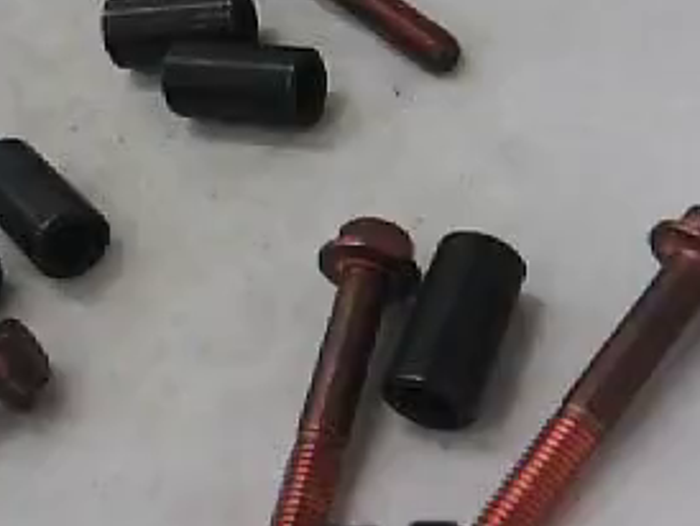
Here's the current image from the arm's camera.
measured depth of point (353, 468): 0.215 meters
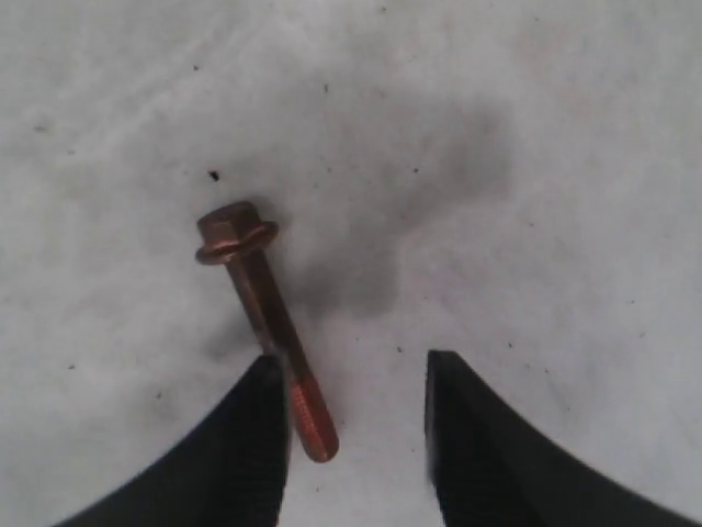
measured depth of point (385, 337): 0.148 meters
